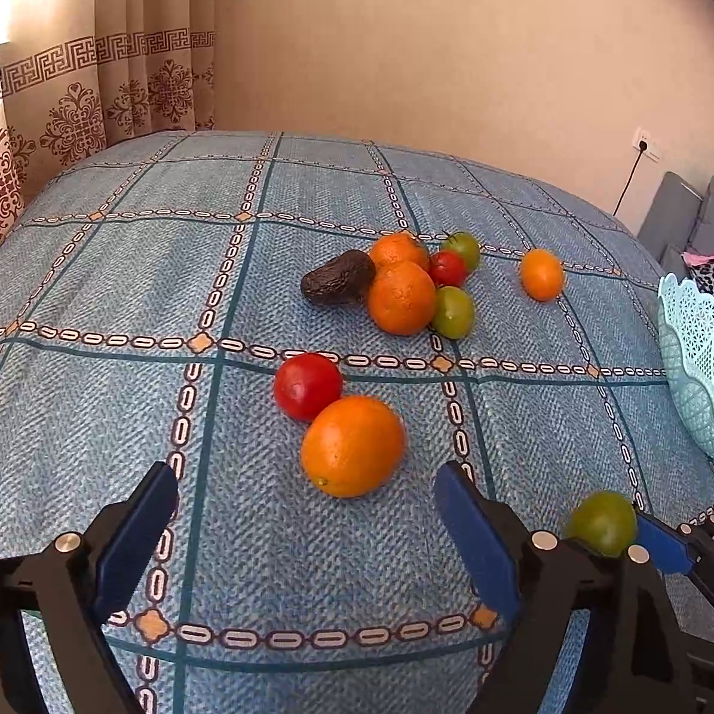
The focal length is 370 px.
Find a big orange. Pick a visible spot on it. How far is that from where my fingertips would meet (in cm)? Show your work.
Where the fingertips would meet: at (302, 465), depth ≈ 13.1 cm
Big orange: at (355, 441), depth ≈ 12.7 cm
Forward = object depth − fingertip depth = 12.7 − 13.1 = -0.4 cm
Right of the fingertips ≈ 1.9 cm
Down from the fingertips ≈ -0.9 cm
Total distance = √(forward² + right² + down²) = √((-0.4)² + 1.9² + (-0.9)²) = 2.1 cm
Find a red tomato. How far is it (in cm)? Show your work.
Location: (308, 382)
Opposite edges: (279, 406), (332, 363)
Size in pixels = √((332 − 279)² + (406 − 363)²) = 68 px
True size ≈ 2.9 cm
Distance from the camera = focal length × true size ÷ size in pixels = 370 × 2.9 ÷ 68 = 15.8 cm
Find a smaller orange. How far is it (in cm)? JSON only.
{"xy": [541, 269], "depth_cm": 22.0}
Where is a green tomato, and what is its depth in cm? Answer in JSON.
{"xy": [454, 315], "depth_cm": 19.0}
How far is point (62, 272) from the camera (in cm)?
20.4
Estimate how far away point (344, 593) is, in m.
0.12
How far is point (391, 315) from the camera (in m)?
0.18
